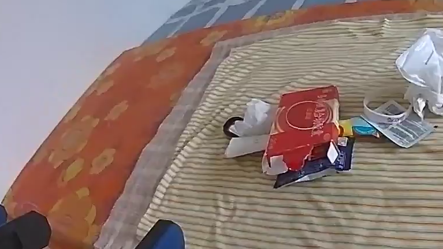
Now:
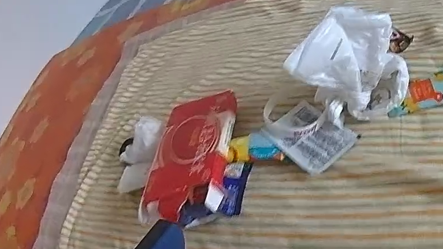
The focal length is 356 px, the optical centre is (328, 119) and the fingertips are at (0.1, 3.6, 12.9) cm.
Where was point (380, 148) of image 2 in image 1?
out of view
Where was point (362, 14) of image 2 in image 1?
out of view
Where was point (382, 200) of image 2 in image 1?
out of view
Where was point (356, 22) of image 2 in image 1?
out of view
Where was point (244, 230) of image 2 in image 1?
[346, 185]
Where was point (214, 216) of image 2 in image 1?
[324, 173]
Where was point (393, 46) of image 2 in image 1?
out of view
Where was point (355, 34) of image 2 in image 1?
[440, 50]
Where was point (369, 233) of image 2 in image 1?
out of view
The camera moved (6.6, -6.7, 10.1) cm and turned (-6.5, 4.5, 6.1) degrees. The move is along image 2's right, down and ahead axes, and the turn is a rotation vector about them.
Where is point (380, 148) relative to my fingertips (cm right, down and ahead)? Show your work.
Same point in image 1: out of view, so can't triangulate
Depth by eye ≈ 31.2 cm
Right of the camera = (x - centre x) × depth / focal length = (380 - 328) × 31.2 / 356 = 4.6 cm
Down from the camera = (y - centre y) × depth / focal length = (148 - 119) × 31.2 / 356 = 2.5 cm
From the fingertips = (right, down, depth) - fingertips = (4.6, 2.5, 31.2) - (0.1, 3.6, 12.9) = (4.5, -1.1, 18.3) cm
Would the fingertips close on that exact spot? no
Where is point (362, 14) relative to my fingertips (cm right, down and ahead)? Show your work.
Same point in image 1: out of view, so can't triangulate
Depth by eye ≈ 28.4 cm
Right of the camera ≈ 2.8 cm
Down from the camera ≈ -8.7 cm
From the fingertips = (right, down, depth) - fingertips = (2.8, -8.7, 28.4) - (0.1, 3.6, 12.9) = (2.7, -12.3, 15.5) cm
Would the fingertips close on that exact spot? no
